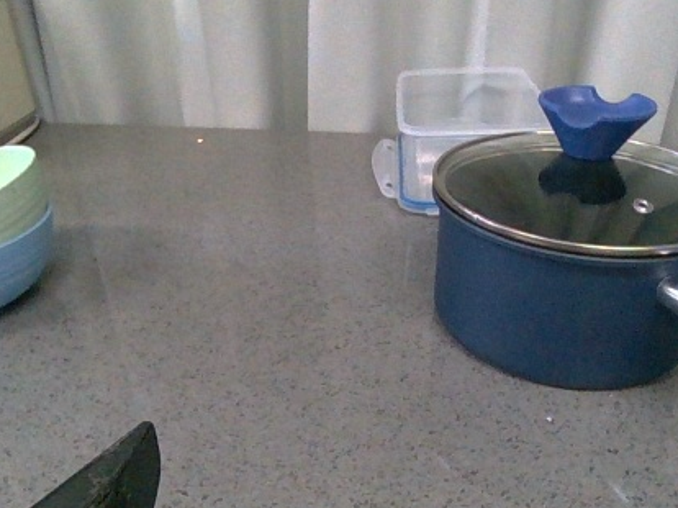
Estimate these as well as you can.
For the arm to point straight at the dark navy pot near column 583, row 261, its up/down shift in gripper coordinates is 0.066 m down.
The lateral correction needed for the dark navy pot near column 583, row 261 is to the right.
